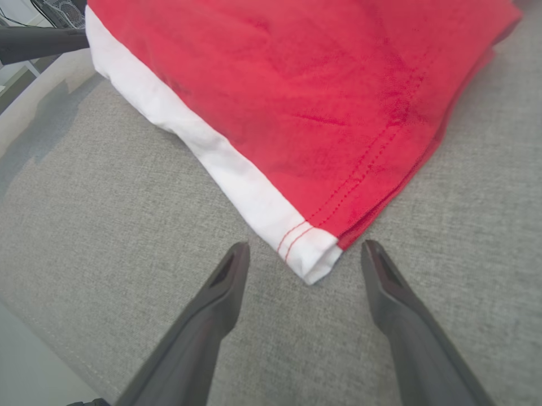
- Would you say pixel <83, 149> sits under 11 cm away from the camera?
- no
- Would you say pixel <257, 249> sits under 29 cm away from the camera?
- yes
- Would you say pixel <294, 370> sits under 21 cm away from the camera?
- yes
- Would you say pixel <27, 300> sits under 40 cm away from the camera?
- yes
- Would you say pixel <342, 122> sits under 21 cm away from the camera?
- yes
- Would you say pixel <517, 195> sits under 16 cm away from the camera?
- yes
